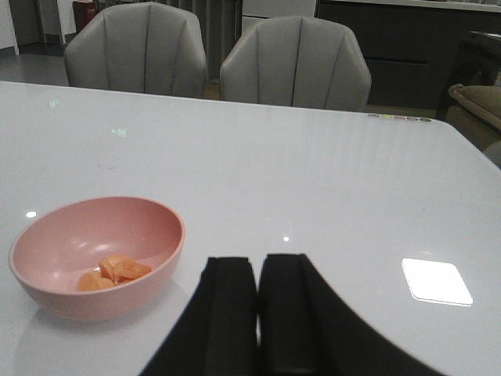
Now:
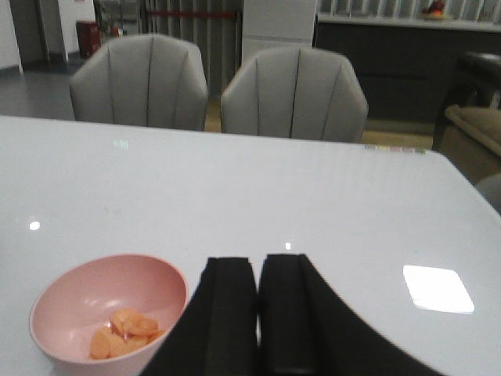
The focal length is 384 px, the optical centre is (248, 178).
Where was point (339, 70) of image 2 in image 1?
[342, 40]
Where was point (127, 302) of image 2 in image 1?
[118, 247]
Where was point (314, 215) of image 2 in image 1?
[317, 174]
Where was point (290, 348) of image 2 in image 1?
on the gripper
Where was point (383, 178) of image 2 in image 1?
[388, 142]
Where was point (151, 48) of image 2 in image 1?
[148, 16]
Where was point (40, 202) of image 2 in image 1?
[29, 156]
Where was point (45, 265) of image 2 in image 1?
[33, 213]
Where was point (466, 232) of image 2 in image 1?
[476, 192]
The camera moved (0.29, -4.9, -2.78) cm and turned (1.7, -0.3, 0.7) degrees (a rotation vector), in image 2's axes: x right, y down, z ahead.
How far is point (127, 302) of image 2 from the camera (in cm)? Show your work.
Match in image 1: (118, 247)
Lens distortion: small
With the camera's turn undone = (118, 247) rotated by (-1.7, 0.3, -0.7) degrees = (120, 260)
Parallax in y = 260 - 302 = -42 px
Pixels from centre = 260 - 178 = 82 px
Depth = (focal length × move down - pixels from centre × move ahead) / parallax = (384 × (-4.9) - 82 × (-2.78)) / (-42) = (-1881.6 - (-227.96)) / (-42) = -1653.64 / (-42) = 39.4 cm
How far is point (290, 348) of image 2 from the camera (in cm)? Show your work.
Match in image 1: it moves with the camera, so can't triangulate
Estimated depth ≈ 7.4 cm
